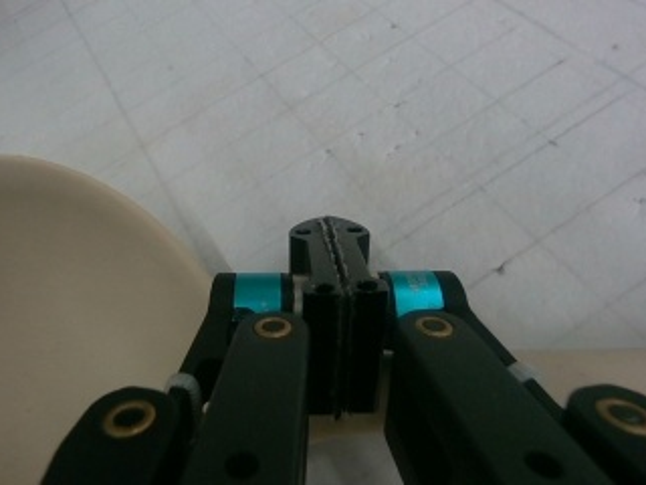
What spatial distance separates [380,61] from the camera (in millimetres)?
145

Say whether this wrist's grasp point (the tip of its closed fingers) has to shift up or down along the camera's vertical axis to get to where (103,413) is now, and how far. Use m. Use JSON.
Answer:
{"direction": "down", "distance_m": 0.016}

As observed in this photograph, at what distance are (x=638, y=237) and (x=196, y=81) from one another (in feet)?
0.45

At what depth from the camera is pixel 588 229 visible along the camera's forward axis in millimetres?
110

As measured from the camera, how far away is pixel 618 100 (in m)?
0.13

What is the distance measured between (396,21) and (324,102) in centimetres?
4.2

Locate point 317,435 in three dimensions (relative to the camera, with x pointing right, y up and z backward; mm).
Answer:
(-1, -36, -81)

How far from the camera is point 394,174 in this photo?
0.12 meters

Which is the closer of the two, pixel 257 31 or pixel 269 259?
pixel 269 259

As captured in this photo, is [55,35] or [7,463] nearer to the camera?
[7,463]

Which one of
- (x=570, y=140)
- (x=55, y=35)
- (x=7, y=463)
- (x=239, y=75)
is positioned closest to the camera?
(x=7, y=463)

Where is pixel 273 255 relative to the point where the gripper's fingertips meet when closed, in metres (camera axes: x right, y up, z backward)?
(-0.011, 0.003, -0.004)

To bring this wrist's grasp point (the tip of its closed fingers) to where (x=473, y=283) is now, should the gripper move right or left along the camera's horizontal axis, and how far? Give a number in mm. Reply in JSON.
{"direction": "right", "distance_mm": 37}

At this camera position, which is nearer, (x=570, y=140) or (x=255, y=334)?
(x=255, y=334)

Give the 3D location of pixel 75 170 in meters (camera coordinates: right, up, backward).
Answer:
(-0.083, 0.024, -0.140)

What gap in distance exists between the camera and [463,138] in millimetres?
127

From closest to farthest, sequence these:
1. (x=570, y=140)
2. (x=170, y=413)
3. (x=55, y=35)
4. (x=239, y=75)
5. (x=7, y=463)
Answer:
(x=170, y=413) → (x=7, y=463) → (x=570, y=140) → (x=239, y=75) → (x=55, y=35)

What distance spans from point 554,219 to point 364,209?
46 millimetres

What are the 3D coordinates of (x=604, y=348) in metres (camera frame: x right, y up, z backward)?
(0.056, -0.021, -0.093)

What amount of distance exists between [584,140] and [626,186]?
16 mm

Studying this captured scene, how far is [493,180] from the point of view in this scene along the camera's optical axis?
0.390 ft

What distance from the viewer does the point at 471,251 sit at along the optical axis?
0.11m

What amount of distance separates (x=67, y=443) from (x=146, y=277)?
57 millimetres

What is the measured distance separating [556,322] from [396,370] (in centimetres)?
4.8

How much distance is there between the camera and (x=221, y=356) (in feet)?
0.23

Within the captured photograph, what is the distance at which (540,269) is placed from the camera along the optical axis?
0.11m

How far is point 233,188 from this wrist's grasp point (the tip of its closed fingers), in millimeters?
37
